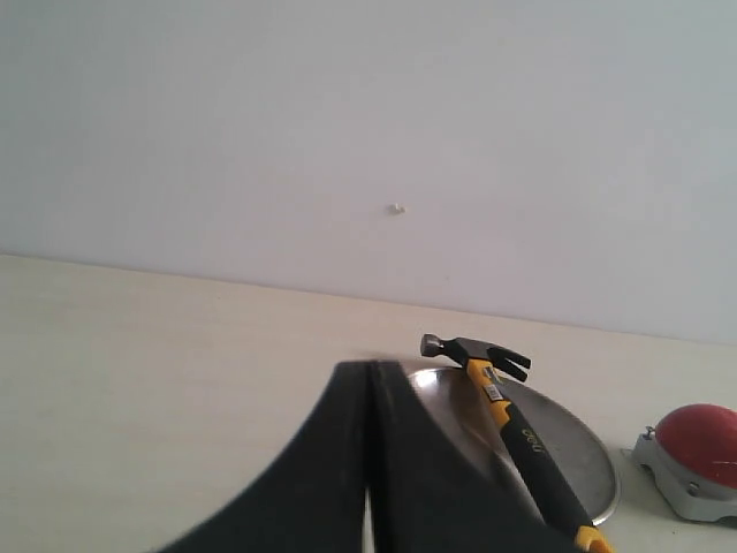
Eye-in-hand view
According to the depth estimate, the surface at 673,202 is 734 millimeters from the camera.
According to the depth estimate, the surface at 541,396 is 544 millimeters from the camera.
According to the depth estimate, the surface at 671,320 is 804 millimeters from the camera.
